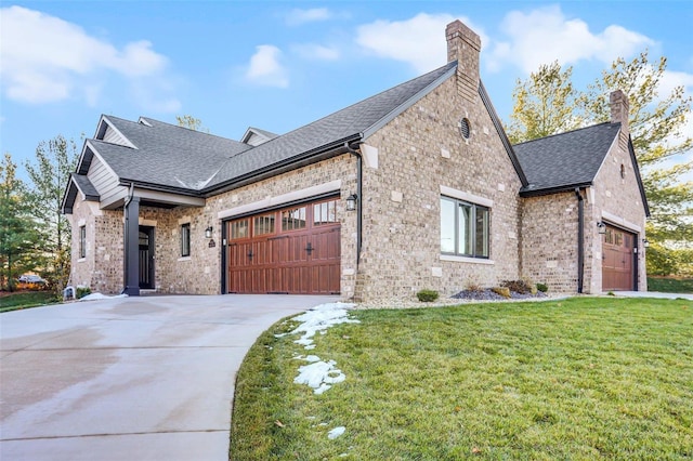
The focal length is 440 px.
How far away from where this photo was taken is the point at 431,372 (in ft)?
12.5

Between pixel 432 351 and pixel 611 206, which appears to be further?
pixel 611 206

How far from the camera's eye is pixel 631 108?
2236 cm

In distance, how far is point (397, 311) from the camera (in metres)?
7.25

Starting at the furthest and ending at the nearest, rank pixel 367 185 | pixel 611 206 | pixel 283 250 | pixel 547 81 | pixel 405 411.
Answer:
pixel 547 81 → pixel 611 206 → pixel 283 250 → pixel 367 185 → pixel 405 411

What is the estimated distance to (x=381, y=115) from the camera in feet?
31.7

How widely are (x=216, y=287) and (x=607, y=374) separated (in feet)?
37.0

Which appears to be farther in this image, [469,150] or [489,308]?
[469,150]

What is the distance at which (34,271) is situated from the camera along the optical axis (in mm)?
22438

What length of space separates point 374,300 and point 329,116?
6.77 metres

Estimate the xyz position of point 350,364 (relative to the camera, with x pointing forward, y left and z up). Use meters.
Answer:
(4.14, -0.04, -1.26)

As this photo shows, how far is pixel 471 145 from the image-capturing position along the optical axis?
38.8 feet

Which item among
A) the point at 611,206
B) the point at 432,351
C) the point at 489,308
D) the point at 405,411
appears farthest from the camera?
the point at 611,206

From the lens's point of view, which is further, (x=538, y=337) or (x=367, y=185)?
(x=367, y=185)

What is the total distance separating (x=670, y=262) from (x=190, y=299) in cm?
2179

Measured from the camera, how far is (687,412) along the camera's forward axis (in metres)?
2.86

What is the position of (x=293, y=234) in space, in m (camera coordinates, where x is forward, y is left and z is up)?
(11.06, 1.32, -0.09)

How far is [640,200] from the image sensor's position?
16641 millimetres

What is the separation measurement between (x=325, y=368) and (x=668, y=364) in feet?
10.0

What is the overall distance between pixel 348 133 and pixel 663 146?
64.6 ft

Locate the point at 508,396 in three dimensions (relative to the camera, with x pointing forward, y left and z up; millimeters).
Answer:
(3213, -1178, -1210)

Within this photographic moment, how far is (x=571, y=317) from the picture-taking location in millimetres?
6500

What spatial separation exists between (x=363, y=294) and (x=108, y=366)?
16.4ft
